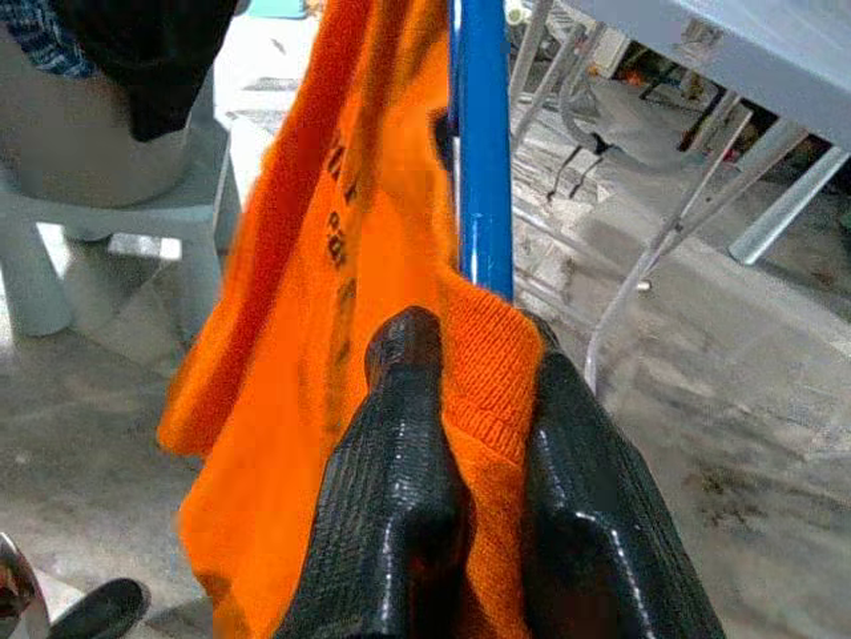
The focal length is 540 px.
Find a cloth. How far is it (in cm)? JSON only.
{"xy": [51, 47], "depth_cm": 53.4}
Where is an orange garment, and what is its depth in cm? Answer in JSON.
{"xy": [347, 238], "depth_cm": 16.6}
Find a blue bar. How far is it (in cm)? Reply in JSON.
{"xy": [480, 63], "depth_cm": 10.3}
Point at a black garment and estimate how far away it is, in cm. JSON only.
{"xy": [157, 47], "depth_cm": 56.1}
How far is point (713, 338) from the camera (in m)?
1.370
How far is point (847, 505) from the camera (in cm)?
115.2
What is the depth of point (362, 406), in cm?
6.6
